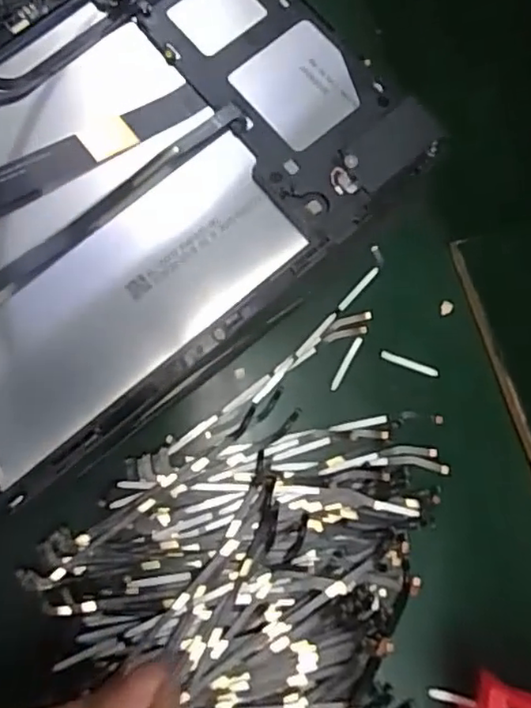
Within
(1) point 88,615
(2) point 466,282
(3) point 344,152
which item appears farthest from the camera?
(2) point 466,282

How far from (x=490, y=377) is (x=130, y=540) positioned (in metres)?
0.21

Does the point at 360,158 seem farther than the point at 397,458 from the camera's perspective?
No

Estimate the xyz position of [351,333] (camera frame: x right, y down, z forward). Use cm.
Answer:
(4.6, -1.4, 35.3)

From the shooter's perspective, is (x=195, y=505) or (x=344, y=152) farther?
(x=195, y=505)

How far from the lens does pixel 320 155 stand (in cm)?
21.6

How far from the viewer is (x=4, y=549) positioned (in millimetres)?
322

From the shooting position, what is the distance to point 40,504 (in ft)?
1.07

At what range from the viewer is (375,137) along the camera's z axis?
0.22 meters

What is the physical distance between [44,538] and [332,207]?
0.23 m

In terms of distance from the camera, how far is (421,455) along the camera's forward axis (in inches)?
13.84

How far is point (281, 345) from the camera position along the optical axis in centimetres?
34.9

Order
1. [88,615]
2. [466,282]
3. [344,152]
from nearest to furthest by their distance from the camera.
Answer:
1. [344,152]
2. [88,615]
3. [466,282]

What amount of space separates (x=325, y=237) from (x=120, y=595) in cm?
21.8

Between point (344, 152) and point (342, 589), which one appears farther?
point (342, 589)

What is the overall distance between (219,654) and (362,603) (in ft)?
0.24

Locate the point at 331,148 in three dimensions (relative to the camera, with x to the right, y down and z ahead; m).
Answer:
(0.024, -0.075, 0.215)

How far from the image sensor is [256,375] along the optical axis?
346mm

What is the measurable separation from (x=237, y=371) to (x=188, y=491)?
0.07 meters

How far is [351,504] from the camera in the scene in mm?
345

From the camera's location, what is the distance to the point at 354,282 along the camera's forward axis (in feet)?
1.17

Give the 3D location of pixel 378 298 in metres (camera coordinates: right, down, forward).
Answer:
(0.063, -0.034, 0.356)

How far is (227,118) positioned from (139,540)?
22.1 cm
